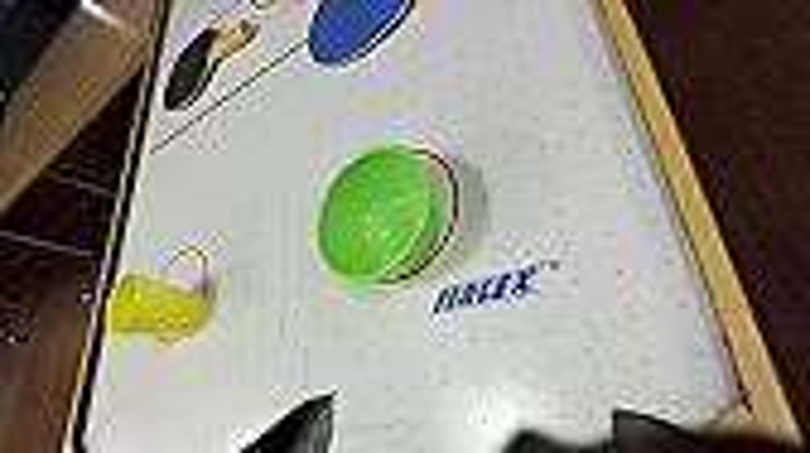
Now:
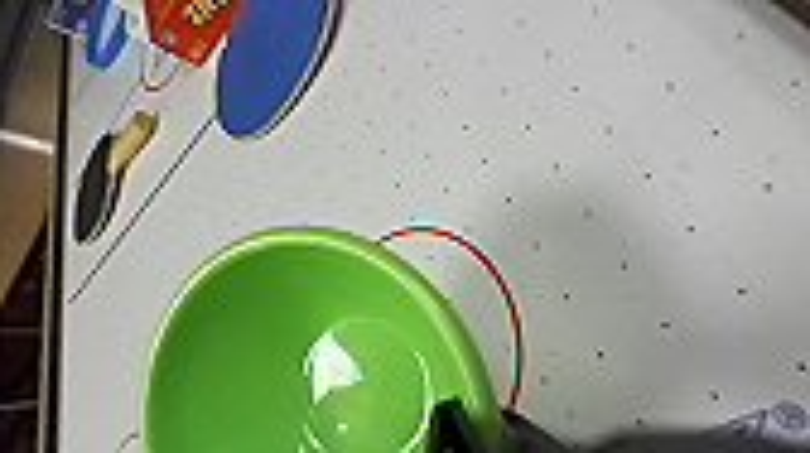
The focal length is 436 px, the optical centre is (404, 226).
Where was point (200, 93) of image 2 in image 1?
[298, 21]
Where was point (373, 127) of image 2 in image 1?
[414, 82]
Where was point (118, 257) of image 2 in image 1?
[200, 128]
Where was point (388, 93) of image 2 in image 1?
[430, 63]
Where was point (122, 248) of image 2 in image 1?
[206, 121]
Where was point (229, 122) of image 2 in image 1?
[315, 50]
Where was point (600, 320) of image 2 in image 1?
[498, 217]
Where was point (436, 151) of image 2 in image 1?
[447, 108]
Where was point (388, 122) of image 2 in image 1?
[424, 82]
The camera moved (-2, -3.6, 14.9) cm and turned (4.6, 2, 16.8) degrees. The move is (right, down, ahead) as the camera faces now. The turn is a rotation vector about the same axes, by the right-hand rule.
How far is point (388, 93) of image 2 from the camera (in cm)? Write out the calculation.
Same point in image 1: (430, 63)
Lens distortion: small
With the camera's turn undone = (430, 63) rotated by (-4.6, -2, -16.8) degrees = (373, 103)
Shift in x = 373 - 388 = -15 px
Pixels from centre = 373 - 404 = -31 px
Depth = (focal length · move right - pixels from centre · move ahead) / shift = (436 · (-2) - (-31) · 14.9) / (-15) = (-872 - (-461.9)) / (-15) = -410.1 / (-15) = 27.3 cm
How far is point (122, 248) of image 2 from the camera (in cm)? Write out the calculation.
Same point in image 1: (206, 121)
Lens distortion: small
With the camera's turn undone = (206, 121) rotated by (-4.6, -2, -16.8) degrees = (173, 219)
Shift in x = 173 - 122 = 51 px
Pixels from centre = 173 - 404 = -231 px
Depth = (focal length · move right - pixels from centre · move ahead) / shift = (436 · (-2) - (-231) · 14.9) / 51 = (-872 - (-3441.9)) / 51 = 2569.9 / 51 = 50.4 cm
